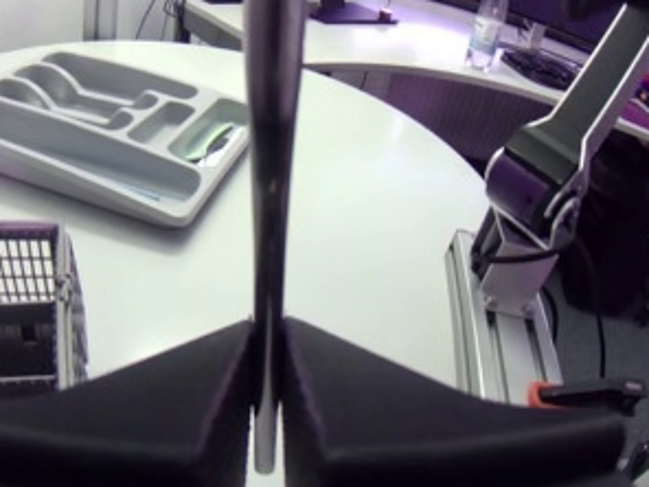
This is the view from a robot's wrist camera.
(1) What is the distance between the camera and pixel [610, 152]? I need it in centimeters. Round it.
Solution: 170 cm.
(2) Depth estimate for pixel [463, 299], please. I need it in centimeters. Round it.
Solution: 44 cm.
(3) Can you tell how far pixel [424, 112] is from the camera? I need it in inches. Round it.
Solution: 84 in.
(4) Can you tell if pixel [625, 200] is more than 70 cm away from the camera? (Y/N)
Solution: Y.
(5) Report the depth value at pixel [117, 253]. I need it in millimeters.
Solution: 428 mm.
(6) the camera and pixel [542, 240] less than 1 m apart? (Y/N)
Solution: Y.
